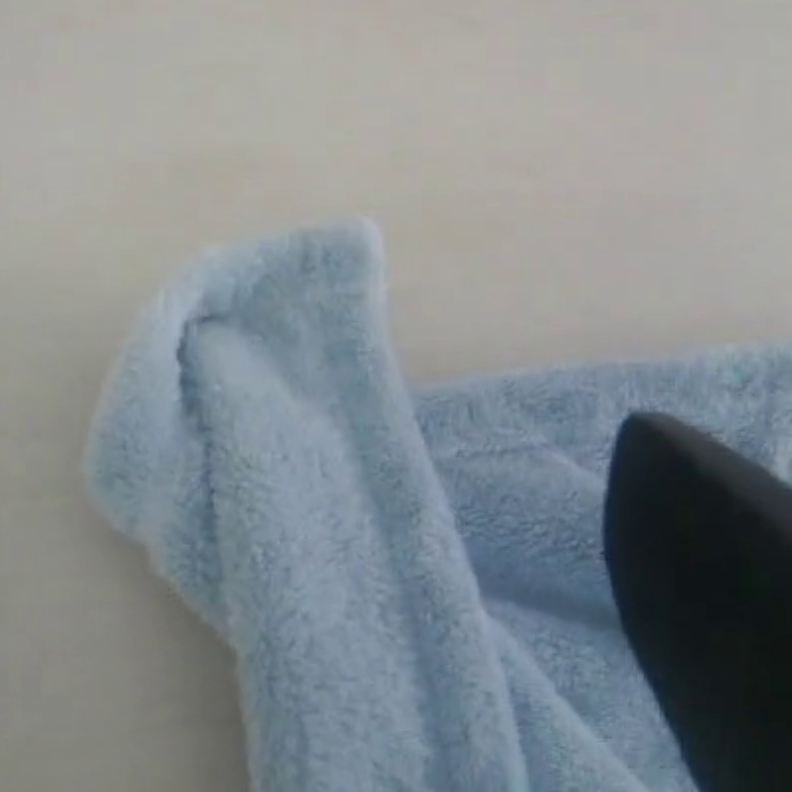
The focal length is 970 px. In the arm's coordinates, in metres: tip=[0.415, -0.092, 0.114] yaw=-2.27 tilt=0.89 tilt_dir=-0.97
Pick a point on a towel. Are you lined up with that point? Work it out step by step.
Towel: pixel (385, 539)
Where the gripper would land if it went straight down: (131, 654)
Gap right in the picture ≈ 0.064 m
Gap up in the picture ≈ 0.030 m
Picture right, in the arm's axes = (cos(yaw), sin(yaw)) = (cos(-2.27), sin(-2.27)) = (-0.644, -0.765)
Picture up, in the arm's axes = (-sin(yaw), cos(yaw)) = (0.765, -0.644)
Move = gap right × picture right + gap up × picture up = 0.064 × (-0.644, -0.765) + 0.030 × (0.765, -0.644) = (-0.018, -0.068) m
New position = tip + move = (0.415, -0.092) + (-0.018, -0.068) = (0.397, -0.160) m
Distance to move = √((-0.018)² + (-0.068)²) = 0.070 m
Lined up (within 0.02 m)? 0.070 ≥ 0.02, so no
